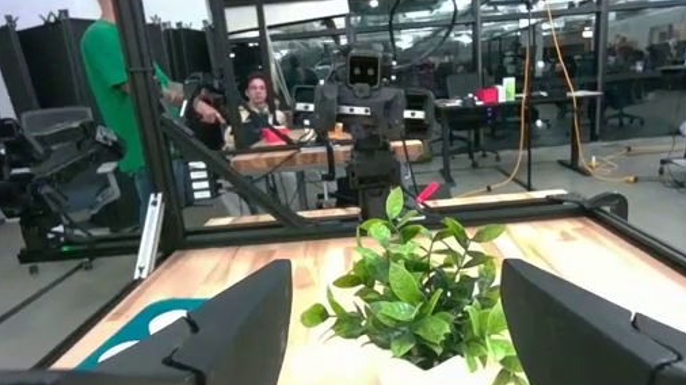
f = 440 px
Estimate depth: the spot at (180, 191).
79.4 centimetres, roughly.
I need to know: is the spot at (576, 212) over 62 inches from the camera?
Nope.
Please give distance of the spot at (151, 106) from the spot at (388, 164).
Approximately 38.8 centimetres.
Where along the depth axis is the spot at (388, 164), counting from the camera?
I'd estimate 72.3 centimetres.
